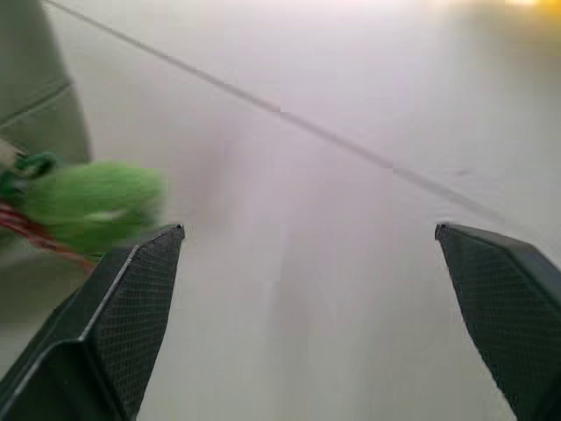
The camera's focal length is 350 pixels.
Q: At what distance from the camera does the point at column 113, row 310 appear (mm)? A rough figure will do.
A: 60 mm
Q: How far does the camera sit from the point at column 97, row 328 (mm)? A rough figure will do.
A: 57 mm
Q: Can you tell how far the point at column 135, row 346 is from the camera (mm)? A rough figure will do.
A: 68 mm
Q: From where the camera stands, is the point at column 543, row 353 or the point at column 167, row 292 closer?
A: the point at column 543, row 353
